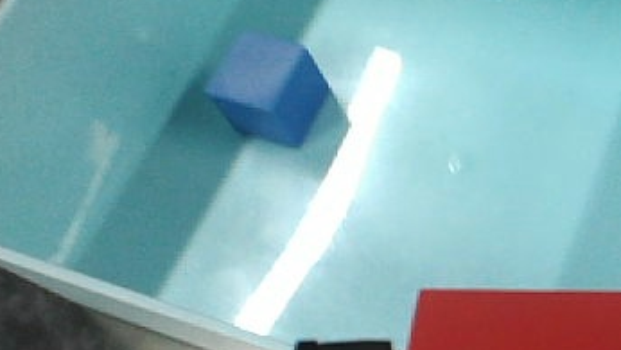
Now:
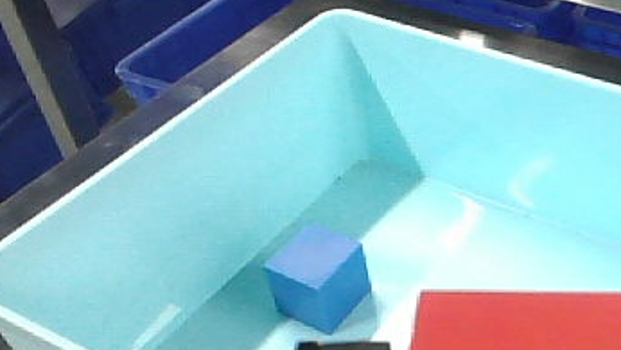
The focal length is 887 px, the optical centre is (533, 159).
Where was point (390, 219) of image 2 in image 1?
[333, 0]
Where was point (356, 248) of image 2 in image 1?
[301, 54]
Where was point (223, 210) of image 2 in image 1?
[141, 35]
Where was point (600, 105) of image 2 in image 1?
out of view
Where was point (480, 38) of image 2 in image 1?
out of view
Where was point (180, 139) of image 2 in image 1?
out of view
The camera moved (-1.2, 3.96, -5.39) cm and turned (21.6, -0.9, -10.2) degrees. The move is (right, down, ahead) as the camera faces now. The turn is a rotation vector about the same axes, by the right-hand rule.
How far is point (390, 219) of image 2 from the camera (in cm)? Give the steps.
Match in image 1: (333, 0)
Lens distortion: small
Without the rotation = (333, 0) rotated by (-21.6, 0.9, 10.2) degrees = (349, 305)
Shift in y = 305 − 219 = 86 px
Pixels from centre = 305 − 159 = 146 px
Depth = (focal length × move down − pixels from centre × move ahead) / shift = (887 × 3.96 − 146 × (-5.39)) / 86 = (3512.52 − (-786.94)) / 86 = 4299.46 / 86 = 50.0 cm
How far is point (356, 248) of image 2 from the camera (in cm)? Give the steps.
Match in image 1: (301, 54)
Lens distortion: small
Without the rotation = (301, 54) rotated by (-21.6, 0.9, 10.2) degrees = (304, 352)
Shift in y = 352 − 248 = 104 px
Pixels from centre = 352 − 159 = 193 px
Depth = (focal length × move down − pixels from centre × move ahead) / shift = (887 × 3.96 − 193 × (-5.39)) / 104 = (3512.52 − (-1040.27)) / 104 = 4552.79 / 104 = 43.8 cm
